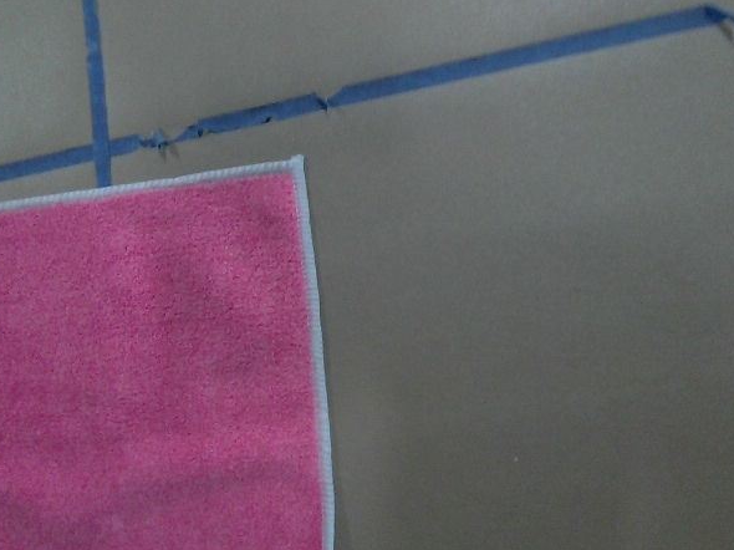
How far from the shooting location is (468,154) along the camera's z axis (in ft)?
0.90

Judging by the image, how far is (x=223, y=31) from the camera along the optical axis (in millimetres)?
309

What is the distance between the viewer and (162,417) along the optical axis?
0.29 m

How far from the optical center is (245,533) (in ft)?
0.91

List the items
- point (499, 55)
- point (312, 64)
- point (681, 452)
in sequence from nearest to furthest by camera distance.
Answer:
1. point (681, 452)
2. point (499, 55)
3. point (312, 64)

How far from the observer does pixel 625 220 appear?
0.842 feet

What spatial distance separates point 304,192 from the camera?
29.0 centimetres

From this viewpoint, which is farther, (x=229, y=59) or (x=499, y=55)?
(x=229, y=59)

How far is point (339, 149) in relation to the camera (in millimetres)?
289

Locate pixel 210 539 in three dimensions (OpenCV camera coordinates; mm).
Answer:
(-76, 129, 280)

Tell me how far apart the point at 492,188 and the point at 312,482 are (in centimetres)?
16.2

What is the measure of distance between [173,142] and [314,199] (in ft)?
0.29

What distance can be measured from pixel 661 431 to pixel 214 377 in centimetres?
20.6

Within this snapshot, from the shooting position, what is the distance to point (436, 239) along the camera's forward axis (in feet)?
0.90

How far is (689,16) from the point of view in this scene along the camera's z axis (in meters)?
0.26

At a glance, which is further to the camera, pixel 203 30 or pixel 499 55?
pixel 203 30

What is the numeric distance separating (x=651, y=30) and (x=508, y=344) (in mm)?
157

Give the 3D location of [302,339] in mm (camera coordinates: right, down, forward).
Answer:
(-31, 31, 281)

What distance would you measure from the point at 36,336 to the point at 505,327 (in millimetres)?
250

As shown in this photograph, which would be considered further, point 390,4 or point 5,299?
point 5,299

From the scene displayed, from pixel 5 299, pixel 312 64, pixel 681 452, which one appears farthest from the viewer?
pixel 5 299

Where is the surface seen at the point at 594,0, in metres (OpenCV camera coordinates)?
(0.106, -0.128, 0.268)

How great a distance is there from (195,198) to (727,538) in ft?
0.94
